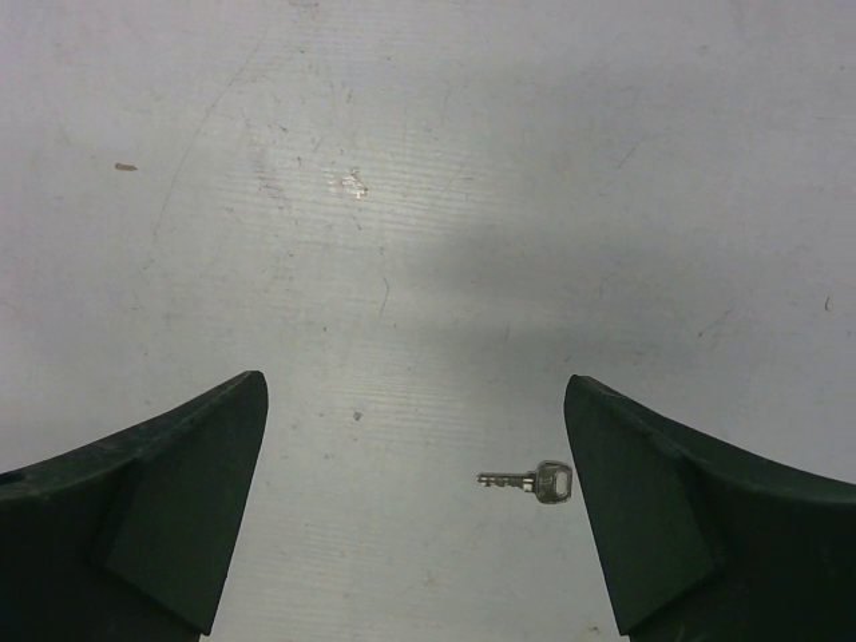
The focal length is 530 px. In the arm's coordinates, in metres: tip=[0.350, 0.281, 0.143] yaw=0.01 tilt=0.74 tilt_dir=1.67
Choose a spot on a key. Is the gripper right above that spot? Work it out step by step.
Key: pixel (541, 480)
Going straight down, the gripper lands at: (438, 320)
Gap right in the picture ~ 0.058 m
Gap up in the picture ~ -0.091 m
Picture right, in the arm's axes = (cos(yaw), sin(yaw)) = (cos(0.01), sin(0.01)) = (1.000, 0.010)
Picture up, in the arm's axes = (-sin(yaw), cos(yaw)) = (-0.010, 1.000)
Move = gap right * picture right + gap up * picture up = 0.058 * (1.000, 0.010) + (-0.091) * (-0.010, 1.000) = (0.059, -0.090) m
New position = tip + move = (0.350, 0.281) + (0.059, -0.090) = (0.409, 0.191) m
Length of the move = sqrt(0.059**2 + (-0.090)**2) = 0.108 m
Lined up (within 0.02 m)? 0.108 >= 0.02, so no
